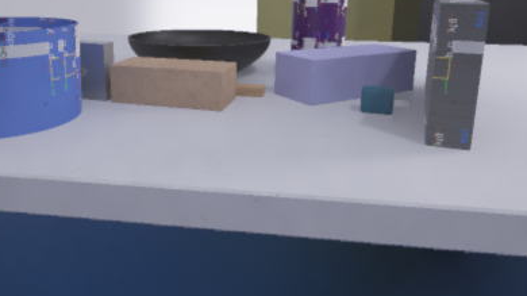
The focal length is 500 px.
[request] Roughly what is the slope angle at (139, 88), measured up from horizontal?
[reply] around 90 degrees
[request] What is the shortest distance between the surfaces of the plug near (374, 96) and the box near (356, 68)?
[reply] around 3.2 cm
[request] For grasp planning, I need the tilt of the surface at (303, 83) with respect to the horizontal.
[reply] around 90 degrees
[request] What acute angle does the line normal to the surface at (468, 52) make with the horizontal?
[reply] around 0 degrees
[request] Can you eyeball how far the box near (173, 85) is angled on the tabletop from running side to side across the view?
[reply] around 11 degrees
